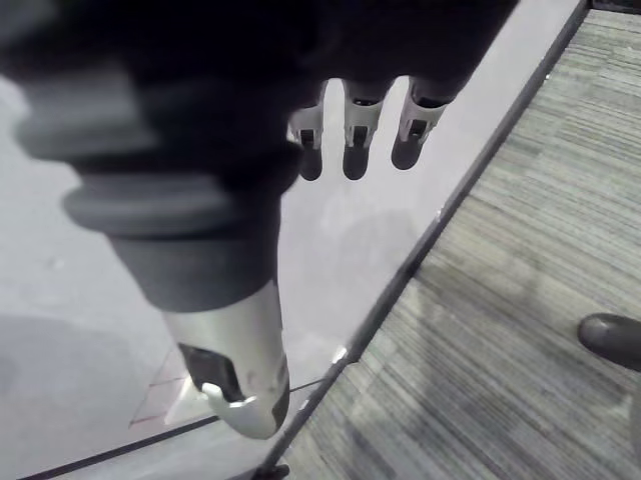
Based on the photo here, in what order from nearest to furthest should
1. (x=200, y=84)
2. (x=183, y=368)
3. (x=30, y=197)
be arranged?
(x=200, y=84) < (x=30, y=197) < (x=183, y=368)

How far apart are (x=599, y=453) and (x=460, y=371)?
0.718 feet

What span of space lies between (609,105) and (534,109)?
0.378 ft

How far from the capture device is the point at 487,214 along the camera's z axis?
607 mm

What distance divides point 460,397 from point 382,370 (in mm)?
159

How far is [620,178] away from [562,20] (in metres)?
0.340

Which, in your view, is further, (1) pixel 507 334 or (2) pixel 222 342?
(1) pixel 507 334

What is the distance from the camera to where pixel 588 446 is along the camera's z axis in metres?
0.454

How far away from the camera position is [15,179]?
6.16 inches

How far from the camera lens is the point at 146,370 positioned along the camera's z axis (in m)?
0.274

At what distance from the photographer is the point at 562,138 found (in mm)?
558

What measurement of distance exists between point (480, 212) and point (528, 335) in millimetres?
246

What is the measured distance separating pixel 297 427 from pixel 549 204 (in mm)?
638

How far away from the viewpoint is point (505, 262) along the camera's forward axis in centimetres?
57.2

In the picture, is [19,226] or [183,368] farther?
[183,368]

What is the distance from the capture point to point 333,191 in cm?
34.5

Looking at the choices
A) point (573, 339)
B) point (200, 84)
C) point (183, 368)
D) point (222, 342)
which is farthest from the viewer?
point (573, 339)

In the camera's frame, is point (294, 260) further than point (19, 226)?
Yes

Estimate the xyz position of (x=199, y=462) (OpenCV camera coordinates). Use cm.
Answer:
(-15.0, 28.4, 40.4)

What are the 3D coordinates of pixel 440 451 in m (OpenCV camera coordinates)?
(0.242, 0.378, 0.567)

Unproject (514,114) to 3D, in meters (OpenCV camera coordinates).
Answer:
(0.407, -0.276, 0.603)

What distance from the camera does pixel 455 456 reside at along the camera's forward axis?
551 mm

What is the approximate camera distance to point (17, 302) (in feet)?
0.594
